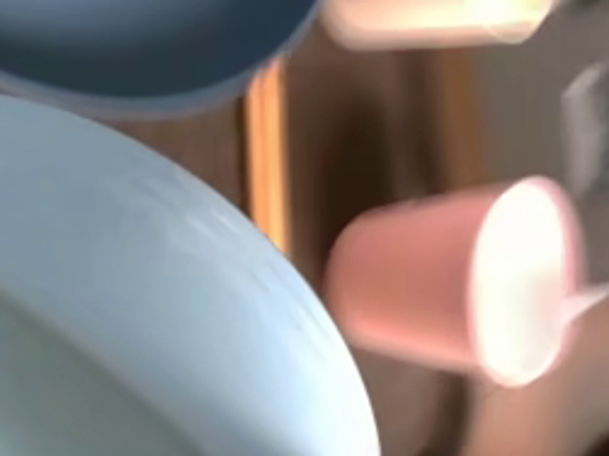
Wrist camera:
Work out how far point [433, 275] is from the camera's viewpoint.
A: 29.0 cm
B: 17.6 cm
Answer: A
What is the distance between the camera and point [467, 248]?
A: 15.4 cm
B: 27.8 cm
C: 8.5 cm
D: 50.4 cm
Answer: B
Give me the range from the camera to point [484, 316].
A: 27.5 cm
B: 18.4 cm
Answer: A
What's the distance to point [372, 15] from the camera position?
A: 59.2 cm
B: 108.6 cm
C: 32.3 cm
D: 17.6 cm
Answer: C
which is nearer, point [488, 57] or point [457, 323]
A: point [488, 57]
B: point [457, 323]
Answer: B
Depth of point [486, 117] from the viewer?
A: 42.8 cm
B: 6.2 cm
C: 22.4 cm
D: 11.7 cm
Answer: A
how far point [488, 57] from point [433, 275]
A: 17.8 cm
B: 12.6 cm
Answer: A
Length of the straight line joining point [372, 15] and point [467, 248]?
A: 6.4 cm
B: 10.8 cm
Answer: B
